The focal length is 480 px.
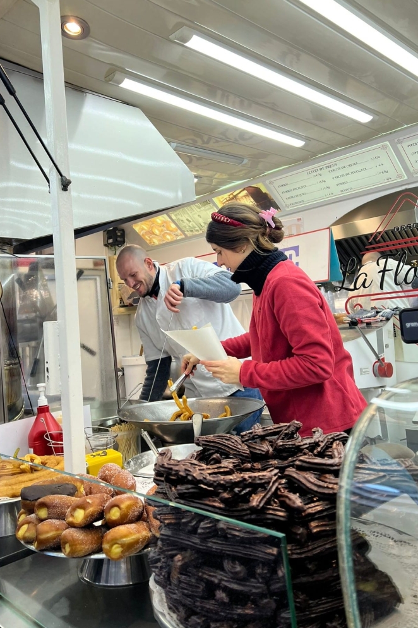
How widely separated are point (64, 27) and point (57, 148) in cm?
102

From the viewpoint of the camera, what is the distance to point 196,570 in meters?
0.57

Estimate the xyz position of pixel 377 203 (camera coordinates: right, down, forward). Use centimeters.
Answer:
(133, -87, 371)

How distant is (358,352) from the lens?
3366 mm

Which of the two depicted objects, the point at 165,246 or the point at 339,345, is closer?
the point at 339,345

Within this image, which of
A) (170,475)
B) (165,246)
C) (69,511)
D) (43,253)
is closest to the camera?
(170,475)

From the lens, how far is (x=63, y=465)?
1507 millimetres

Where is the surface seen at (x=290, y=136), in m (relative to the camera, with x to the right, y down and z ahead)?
(0.59, -1.29, 3.39)

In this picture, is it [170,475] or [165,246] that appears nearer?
[170,475]

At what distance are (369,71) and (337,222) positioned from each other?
1522 mm

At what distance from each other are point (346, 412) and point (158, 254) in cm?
450

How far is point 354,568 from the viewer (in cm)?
49

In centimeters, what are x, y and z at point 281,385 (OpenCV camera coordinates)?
(22, 21, 143)

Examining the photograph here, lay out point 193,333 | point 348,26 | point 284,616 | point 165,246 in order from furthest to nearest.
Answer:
point 165,246
point 348,26
point 193,333
point 284,616

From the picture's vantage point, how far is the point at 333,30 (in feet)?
7.17

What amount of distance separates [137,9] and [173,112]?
0.96m

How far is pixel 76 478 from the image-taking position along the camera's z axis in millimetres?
865

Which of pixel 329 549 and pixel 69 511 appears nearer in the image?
pixel 329 549

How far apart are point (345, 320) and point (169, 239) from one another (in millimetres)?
2768

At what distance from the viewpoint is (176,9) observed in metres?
2.02

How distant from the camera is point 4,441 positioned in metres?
1.70

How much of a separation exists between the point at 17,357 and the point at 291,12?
202 centimetres

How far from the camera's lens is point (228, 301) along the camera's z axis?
2540 mm
